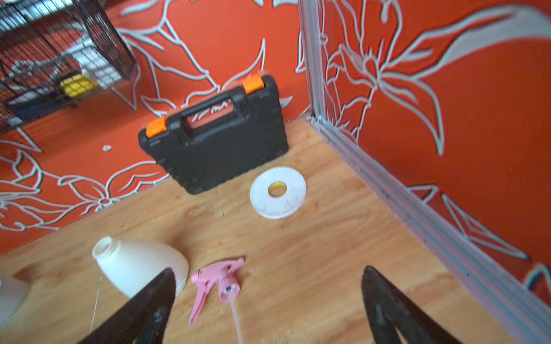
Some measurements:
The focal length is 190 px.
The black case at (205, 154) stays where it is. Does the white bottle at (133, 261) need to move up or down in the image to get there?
up
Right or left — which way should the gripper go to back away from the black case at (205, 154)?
right
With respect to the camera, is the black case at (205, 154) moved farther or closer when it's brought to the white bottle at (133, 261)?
closer
